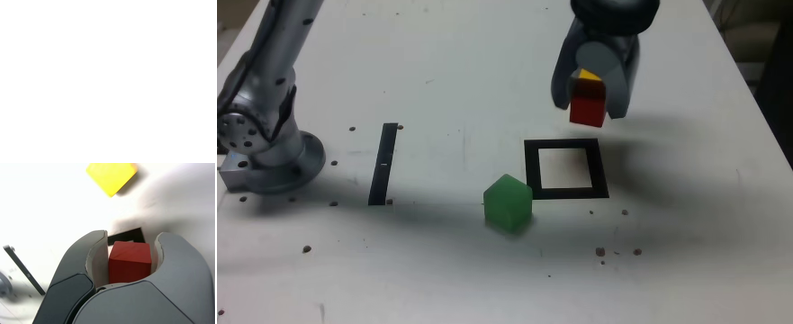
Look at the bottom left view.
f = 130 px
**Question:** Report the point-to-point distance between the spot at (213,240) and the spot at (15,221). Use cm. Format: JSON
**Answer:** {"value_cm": 32.8}

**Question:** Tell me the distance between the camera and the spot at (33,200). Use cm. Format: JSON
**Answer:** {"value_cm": 21.4}

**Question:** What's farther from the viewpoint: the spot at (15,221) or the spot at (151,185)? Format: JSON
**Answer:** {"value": "spot at (15,221)"}

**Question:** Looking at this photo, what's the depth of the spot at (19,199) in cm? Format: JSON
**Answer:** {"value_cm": 21.8}

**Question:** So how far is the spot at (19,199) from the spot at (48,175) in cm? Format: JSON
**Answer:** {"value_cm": 7.1}

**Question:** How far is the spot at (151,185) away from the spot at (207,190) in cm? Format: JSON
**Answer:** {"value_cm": 6.7}

